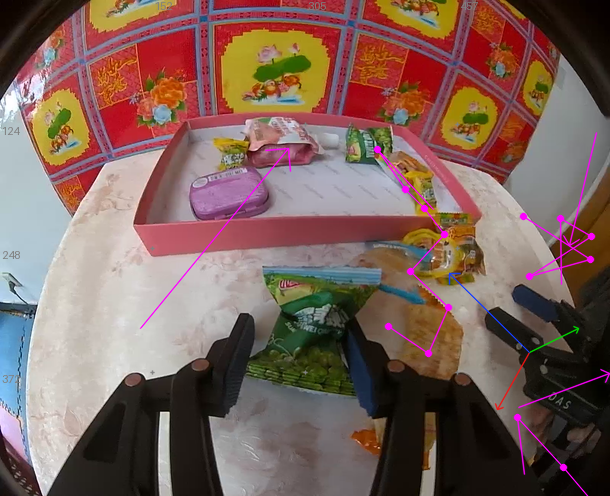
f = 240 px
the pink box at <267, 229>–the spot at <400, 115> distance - 25.5 centimeters
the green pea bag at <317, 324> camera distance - 9.3 centimeters
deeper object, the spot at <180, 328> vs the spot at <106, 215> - The spot at <106, 215>
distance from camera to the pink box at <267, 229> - 13.9 centimeters
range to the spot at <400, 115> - 24.3 centimeters
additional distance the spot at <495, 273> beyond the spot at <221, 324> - 4.2 centimeters
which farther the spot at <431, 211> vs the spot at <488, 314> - The spot at <431, 211>
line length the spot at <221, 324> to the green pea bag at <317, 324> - 6.2 centimeters
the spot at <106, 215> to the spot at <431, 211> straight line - 31.1 centimeters
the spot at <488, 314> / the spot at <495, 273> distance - 7.4 centimeters
